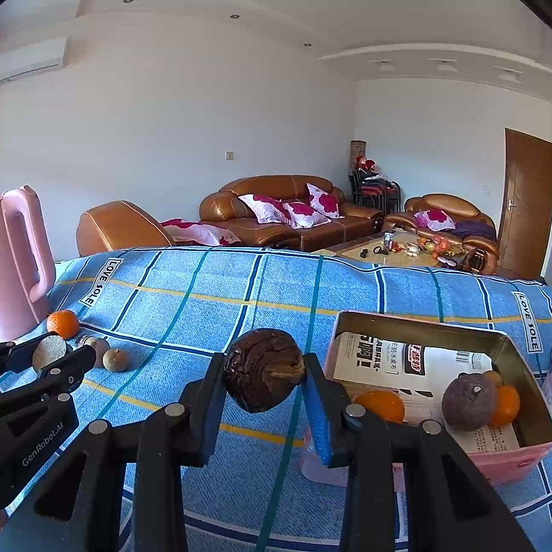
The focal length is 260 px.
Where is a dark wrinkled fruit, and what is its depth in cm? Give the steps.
Position in the image: (264, 363)
Edge pixels: (242, 335), (282, 401)
Apparent size = sqrt((282 - 242)^2 + (401 - 335)^2) = 77 px
True size ≈ 3.3 cm
Distance from the camera = focal length * true size / apparent size = 260 * 3.3 / 77 = 11.1 cm
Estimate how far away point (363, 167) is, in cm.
344.7
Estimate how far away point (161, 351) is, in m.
0.260
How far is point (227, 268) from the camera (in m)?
0.339
